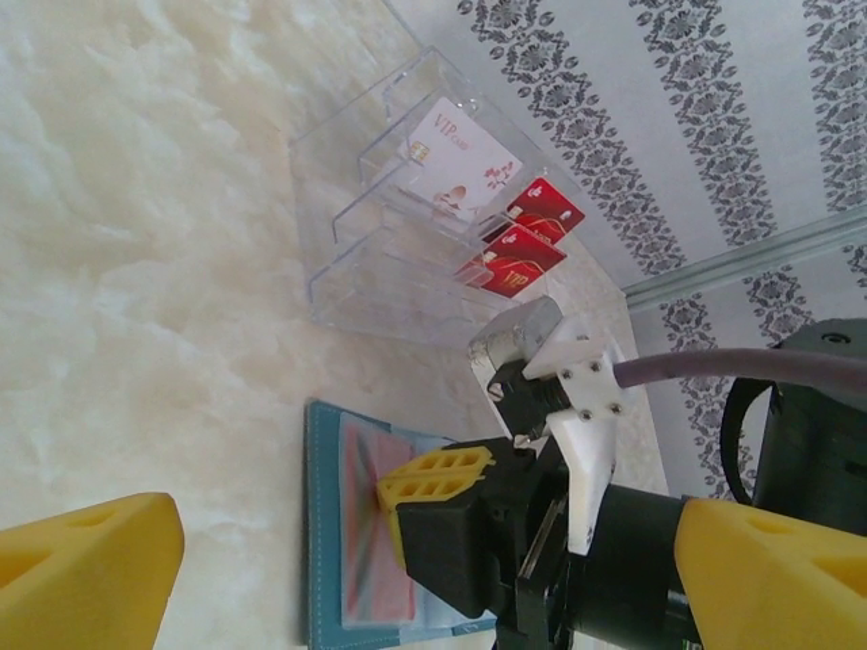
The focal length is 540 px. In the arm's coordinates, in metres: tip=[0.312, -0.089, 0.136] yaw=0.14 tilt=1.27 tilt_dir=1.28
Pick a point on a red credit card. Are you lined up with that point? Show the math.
Red credit card: pixel (519, 257)
Going straight down, the gripper lands at: (84, 582)
Gap right in the image ≈ 0.177 m
Gap up in the image ≈ 0.218 m
Image right, in the arm's axes = (cos(yaw), sin(yaw)) = (cos(0.14), sin(0.14)) = (0.990, 0.140)
Image up, in the arm's axes = (-sin(yaw), cos(yaw)) = (-0.140, 0.990)
Move = gap right × image right + gap up × image up = 0.177 × (0.990, 0.140) + 0.218 × (-0.140, 0.990) = (0.145, 0.241) m
New position = tip + move = (0.312, -0.089) + (0.145, 0.241) = (0.457, 0.152) m
Distance to move = √(0.145² + 0.241²) = 0.281 m
Lined up (within 0.02 m)? 0.281 ≥ 0.02, so no
